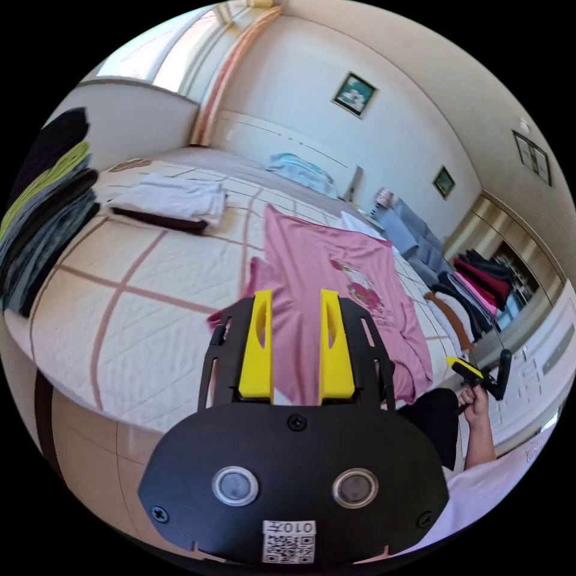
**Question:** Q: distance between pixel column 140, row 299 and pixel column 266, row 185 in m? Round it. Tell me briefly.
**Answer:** I'd say 0.96 m.

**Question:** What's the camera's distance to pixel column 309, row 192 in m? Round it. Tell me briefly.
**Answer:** That's 1.28 m.

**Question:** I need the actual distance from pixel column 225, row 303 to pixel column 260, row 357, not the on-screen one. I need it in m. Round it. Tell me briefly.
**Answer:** Somewhere around 0.19 m.

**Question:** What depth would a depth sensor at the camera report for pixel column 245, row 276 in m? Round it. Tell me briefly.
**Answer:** 0.30 m from the camera.

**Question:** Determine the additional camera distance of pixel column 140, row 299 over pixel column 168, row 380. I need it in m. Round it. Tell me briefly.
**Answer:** Around 0.03 m deeper.

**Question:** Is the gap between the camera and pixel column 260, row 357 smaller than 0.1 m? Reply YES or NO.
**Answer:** YES

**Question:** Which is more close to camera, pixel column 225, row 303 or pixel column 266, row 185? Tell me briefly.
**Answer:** Pixel column 225, row 303 is nearer.

